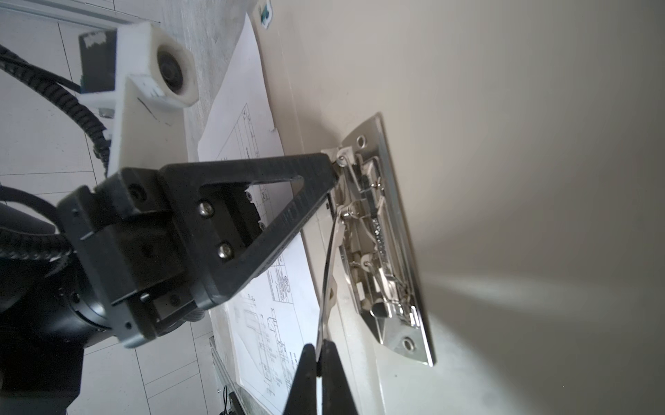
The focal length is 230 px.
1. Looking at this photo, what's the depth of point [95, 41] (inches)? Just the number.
4.8
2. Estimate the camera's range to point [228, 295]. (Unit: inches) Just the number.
4.9
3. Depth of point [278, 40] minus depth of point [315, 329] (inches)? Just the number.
-1.0
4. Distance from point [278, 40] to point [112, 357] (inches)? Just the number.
29.8
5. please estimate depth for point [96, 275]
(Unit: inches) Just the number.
4.3
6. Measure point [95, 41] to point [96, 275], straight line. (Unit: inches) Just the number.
4.5
